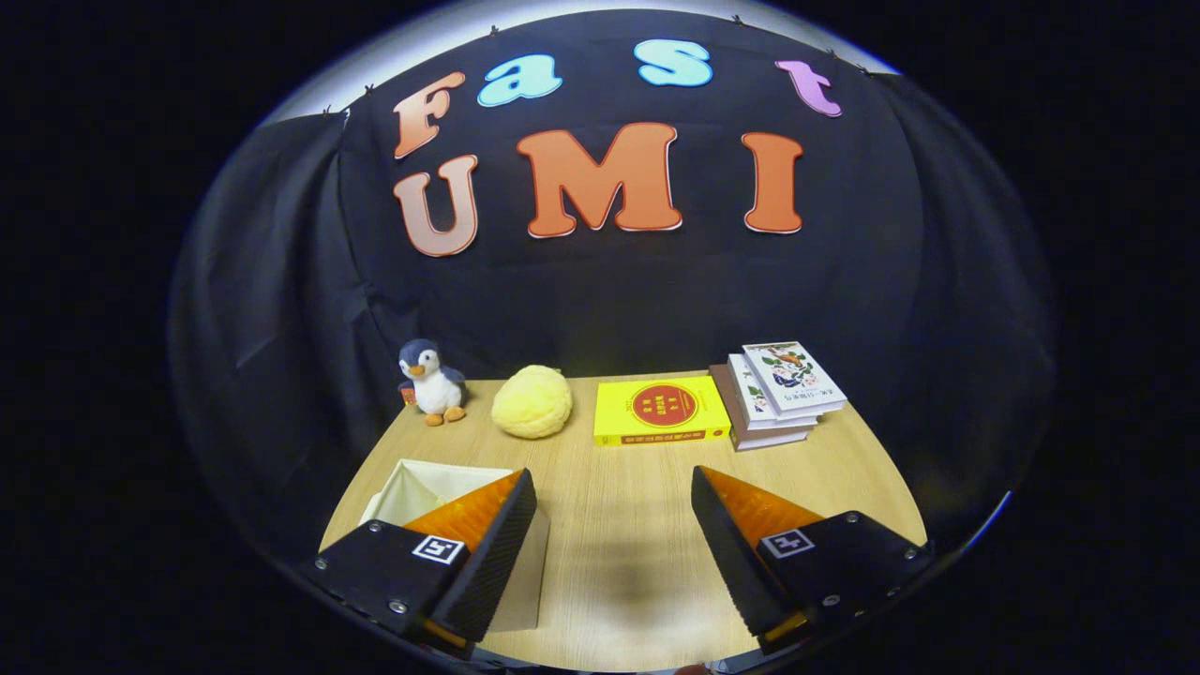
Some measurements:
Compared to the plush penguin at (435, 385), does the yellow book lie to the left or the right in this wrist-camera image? right
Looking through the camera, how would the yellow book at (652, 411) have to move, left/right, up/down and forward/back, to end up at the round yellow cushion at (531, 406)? left by 24.0 centimeters, up by 2.1 centimeters and back by 5.1 centimeters
